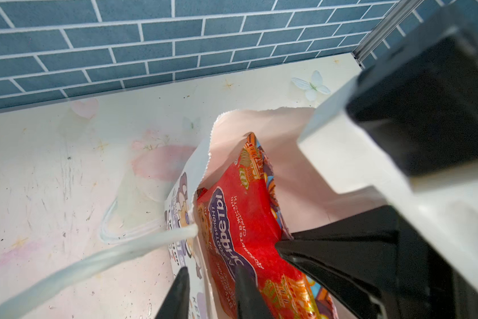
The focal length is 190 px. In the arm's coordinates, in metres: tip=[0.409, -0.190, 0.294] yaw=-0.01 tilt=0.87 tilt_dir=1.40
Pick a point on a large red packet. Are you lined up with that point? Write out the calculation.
Large red packet: pixel (244, 228)
Spot straight below the gripper: (196, 267)
Gap right in the picture ≈ 0.048 m
Gap up in the picture ≈ 0.027 m
Picture right, in the arm's axes = (cos(yaw), sin(yaw)) = (cos(-0.01), sin(-0.01)) = (1.000, -0.010)
Picture up, in the arm's axes = (-sin(yaw), cos(yaw)) = (0.010, 1.000)
Move = gap right × picture right + gap up × picture up = 0.048 × (1.000, -0.010) + 0.027 × (0.010, 1.000) = (0.048, 0.027) m
New position = tip + move = (0.409, -0.190) + (0.048, 0.027) = (0.457, -0.163) m
Length of the move = √(0.048² + 0.027²) = 0.055 m
Lined up (within 0.02 m)? 0.055 ≥ 0.02, so no
